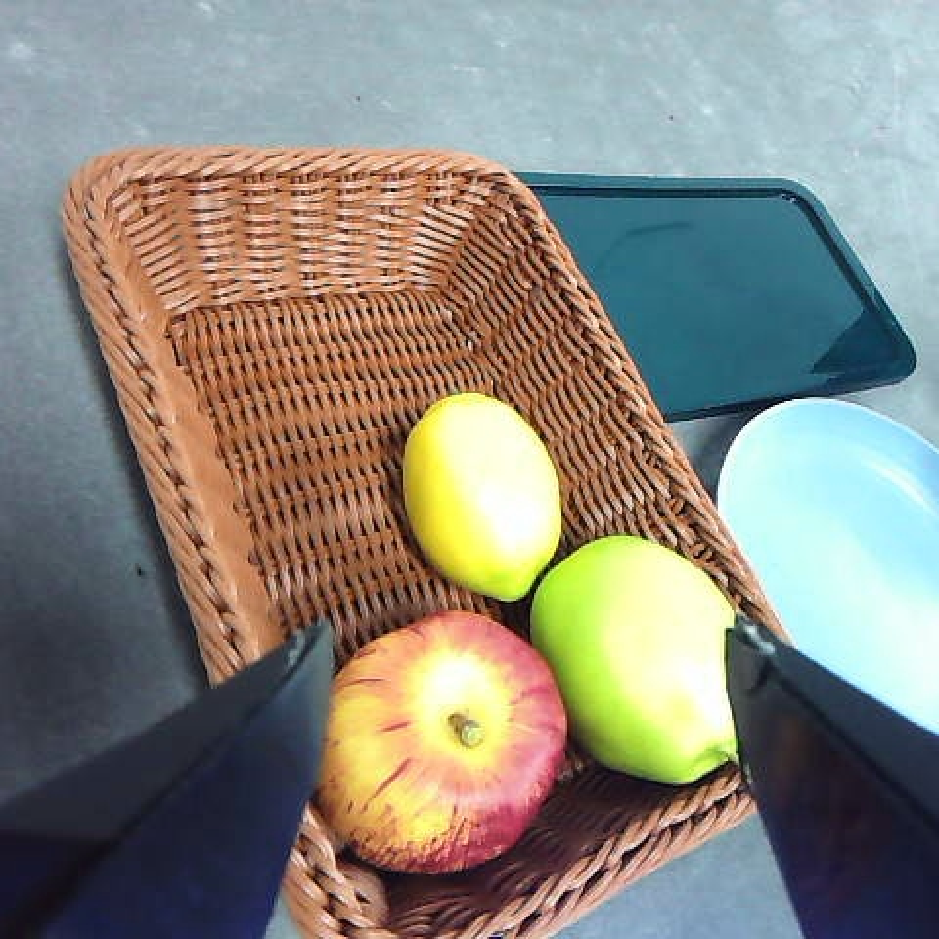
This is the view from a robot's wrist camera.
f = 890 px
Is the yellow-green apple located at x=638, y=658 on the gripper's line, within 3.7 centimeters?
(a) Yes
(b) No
(b)
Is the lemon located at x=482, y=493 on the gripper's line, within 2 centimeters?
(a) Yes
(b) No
(b)
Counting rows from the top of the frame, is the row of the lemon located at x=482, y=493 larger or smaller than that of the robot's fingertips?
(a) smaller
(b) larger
(a)
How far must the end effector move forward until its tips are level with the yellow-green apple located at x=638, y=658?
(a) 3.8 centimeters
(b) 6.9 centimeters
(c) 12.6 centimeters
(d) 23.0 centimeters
(c)
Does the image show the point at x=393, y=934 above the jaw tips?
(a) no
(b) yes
(a)
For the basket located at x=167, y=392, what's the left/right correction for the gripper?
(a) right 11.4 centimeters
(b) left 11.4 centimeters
(b)
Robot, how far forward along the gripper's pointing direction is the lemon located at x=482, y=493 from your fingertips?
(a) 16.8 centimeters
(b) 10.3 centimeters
(a)
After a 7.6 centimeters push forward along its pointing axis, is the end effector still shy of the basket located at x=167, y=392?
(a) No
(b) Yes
(b)
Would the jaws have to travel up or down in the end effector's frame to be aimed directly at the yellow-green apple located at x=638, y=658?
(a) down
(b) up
(a)
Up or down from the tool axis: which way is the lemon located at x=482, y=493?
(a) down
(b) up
(a)
